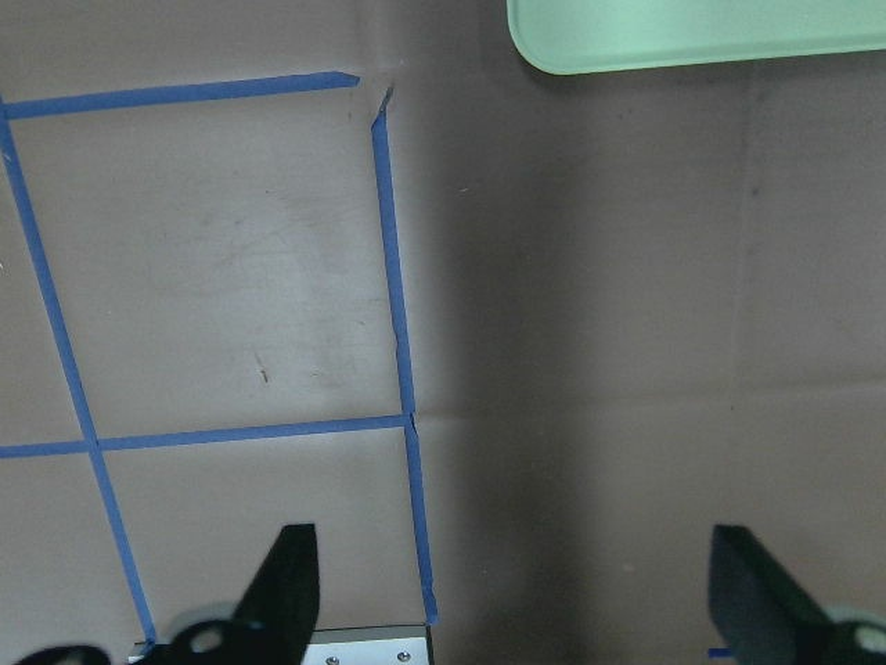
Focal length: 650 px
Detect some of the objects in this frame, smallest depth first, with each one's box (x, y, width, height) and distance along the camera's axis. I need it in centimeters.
- light green plastic tray: [508, 0, 378, 75]; 39.7 cm
- blue tape strip: [6, 72, 354, 49]; 40.5 cm
- blue tape strip: [0, 442, 90, 17]; 49.0 cm

